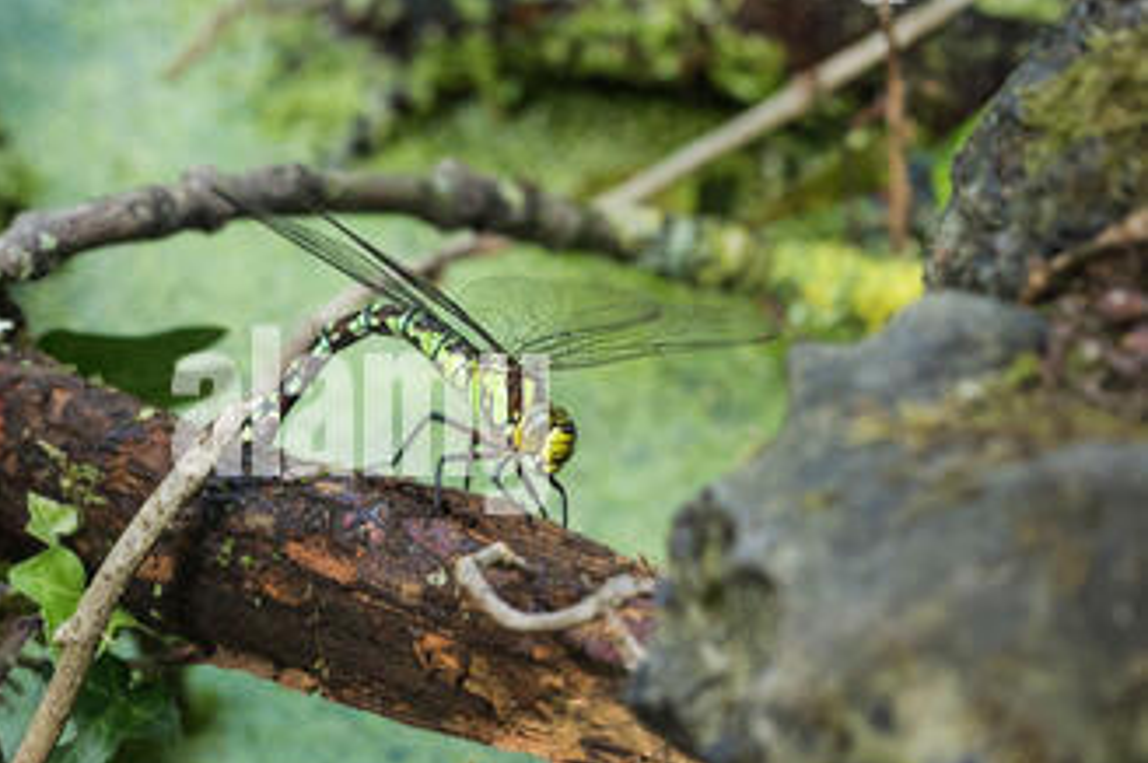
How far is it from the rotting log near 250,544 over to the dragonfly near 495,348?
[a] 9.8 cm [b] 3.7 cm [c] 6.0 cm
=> c
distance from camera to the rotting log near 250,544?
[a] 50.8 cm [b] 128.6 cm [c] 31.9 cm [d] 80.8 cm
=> c
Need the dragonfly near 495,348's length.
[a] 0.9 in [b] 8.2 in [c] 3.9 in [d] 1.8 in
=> c
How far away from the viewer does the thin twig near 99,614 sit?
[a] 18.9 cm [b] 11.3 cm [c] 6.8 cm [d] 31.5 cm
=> d
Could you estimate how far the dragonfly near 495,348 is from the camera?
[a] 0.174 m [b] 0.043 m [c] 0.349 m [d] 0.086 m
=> c
